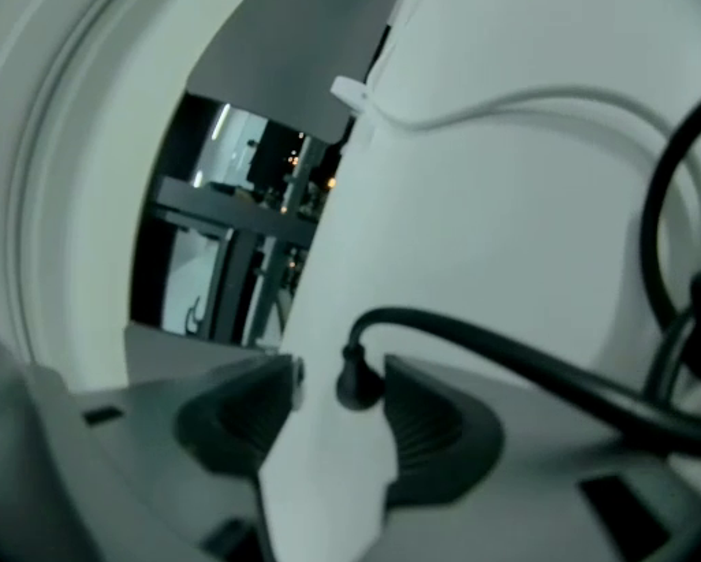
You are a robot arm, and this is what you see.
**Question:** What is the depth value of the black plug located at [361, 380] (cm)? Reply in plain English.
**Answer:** The black plug located at [361, 380] sits about 10.0 centimetres away.

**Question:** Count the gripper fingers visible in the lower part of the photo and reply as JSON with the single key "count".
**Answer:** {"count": 2}

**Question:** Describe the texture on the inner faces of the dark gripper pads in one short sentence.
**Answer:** The inner faces of the pads have a row of thin ridges.

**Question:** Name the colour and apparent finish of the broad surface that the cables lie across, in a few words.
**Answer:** Plain, smooth white surface

